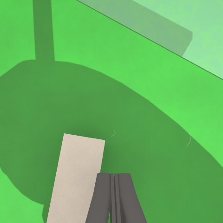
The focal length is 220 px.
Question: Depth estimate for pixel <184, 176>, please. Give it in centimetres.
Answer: The camera is 18.0 centimetres from pixel <184, 176>.

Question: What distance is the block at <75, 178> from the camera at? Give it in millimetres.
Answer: That's 157 millimetres.

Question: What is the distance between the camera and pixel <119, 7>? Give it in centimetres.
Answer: Pixel <119, 7> sits about 106.8 centimetres away.

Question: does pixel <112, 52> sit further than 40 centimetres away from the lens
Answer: no

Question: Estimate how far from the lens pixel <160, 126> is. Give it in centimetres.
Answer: 18.6 centimetres, roughly.

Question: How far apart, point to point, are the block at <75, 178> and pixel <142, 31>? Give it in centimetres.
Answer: Around 100.5 centimetres, point to point.

